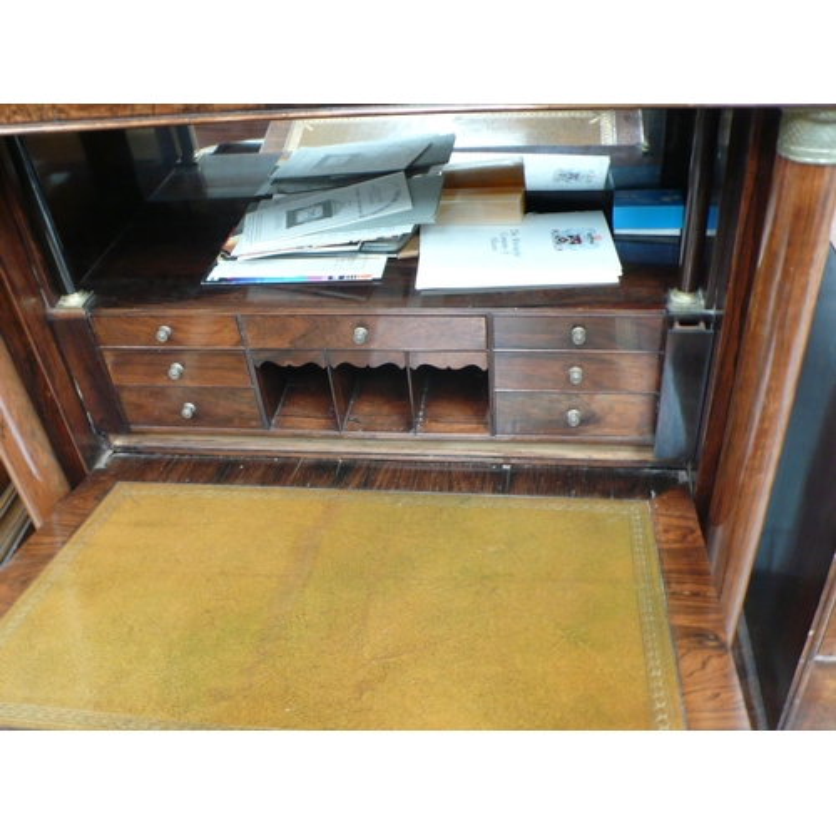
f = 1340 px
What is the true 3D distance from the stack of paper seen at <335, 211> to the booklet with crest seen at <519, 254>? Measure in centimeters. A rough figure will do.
Best guess: 27 cm.
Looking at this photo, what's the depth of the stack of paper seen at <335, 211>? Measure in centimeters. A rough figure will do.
193 cm, roughly.
